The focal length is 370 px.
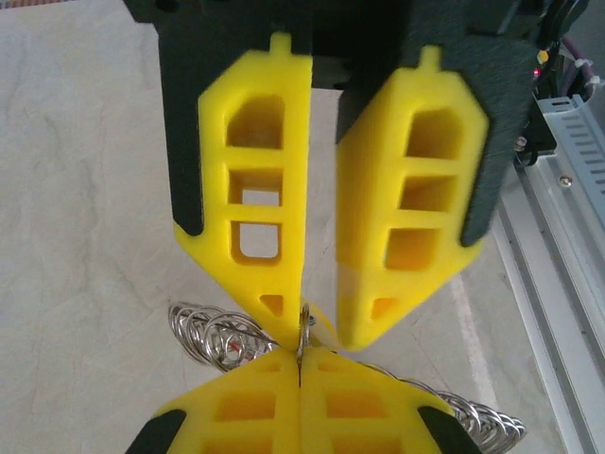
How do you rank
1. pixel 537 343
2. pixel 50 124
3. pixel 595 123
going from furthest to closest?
1. pixel 50 124
2. pixel 595 123
3. pixel 537 343

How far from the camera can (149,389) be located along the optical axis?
282 millimetres

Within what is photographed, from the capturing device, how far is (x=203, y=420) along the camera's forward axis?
2.40 inches

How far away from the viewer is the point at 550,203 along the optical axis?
323 mm

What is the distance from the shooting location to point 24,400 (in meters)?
0.287

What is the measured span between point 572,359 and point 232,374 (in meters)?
0.290

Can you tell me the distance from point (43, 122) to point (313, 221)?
349 millimetres

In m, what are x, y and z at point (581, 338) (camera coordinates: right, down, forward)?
(0.210, 0.081, 0.271)

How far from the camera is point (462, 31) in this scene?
6.3cm

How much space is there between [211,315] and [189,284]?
1.45 inches

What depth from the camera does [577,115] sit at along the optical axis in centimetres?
36.5

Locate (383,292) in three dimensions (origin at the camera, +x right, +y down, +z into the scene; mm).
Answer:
(19, 14, 80)

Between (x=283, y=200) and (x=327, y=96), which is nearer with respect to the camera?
(x=283, y=200)

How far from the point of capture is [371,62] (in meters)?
0.083

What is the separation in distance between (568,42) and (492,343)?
348mm

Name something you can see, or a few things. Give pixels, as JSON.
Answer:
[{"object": "keyring", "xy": [213, 336]}]

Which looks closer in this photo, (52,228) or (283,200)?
(283,200)

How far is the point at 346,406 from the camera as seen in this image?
0.072m
